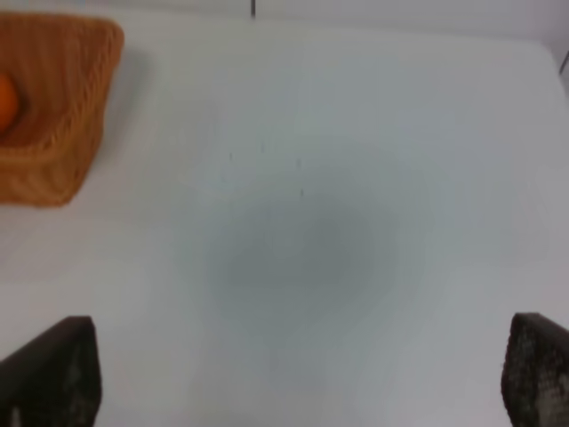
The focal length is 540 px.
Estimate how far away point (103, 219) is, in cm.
47.9
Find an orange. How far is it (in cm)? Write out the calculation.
Location: (6, 101)
Edges: (10, 76), (10, 126)
Size in the image = 126 - 76 = 50 px
Physical size ~ 5.1 cm
Depth = focal length * physical size / size in the image = 540 * 5.1 / 50 = 55.1 cm
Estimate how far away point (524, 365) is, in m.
0.11
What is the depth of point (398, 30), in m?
0.68
